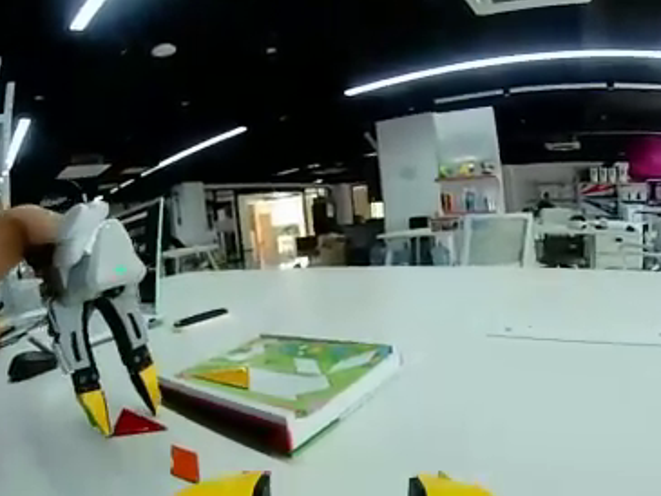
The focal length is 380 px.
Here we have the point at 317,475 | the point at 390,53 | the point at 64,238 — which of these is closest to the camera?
the point at 317,475

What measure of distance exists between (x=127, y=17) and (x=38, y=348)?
9.327 feet

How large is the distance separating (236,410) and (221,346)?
26.7cm

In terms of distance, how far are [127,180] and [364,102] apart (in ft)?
12.156

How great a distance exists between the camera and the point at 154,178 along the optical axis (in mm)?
5403

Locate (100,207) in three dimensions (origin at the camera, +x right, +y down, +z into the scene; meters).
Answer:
(-0.191, -0.040, 0.278)

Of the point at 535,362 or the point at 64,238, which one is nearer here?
the point at 64,238

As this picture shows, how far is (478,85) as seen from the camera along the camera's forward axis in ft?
14.702

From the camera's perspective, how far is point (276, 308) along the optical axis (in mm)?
803

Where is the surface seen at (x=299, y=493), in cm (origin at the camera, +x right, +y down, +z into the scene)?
(-2.1, 16.0, 21.4)

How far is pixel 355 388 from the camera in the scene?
1.115ft

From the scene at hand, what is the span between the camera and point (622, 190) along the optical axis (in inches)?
170.21

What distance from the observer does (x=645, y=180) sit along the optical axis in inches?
93.23

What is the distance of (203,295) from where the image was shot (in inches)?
42.54

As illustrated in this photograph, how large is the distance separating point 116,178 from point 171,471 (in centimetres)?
612.5

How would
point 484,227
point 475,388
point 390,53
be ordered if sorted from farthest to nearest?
1. point 390,53
2. point 484,227
3. point 475,388

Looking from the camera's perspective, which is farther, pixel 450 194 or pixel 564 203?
pixel 564 203

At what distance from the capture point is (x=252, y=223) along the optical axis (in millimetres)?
5279

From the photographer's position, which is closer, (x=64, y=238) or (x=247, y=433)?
(x=64, y=238)

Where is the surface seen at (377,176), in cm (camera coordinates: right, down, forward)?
(66.4, -103.0, 539.0)

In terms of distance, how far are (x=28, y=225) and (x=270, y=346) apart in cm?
32.3

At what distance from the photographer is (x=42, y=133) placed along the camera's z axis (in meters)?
3.713

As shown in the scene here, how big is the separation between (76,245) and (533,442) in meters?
0.387
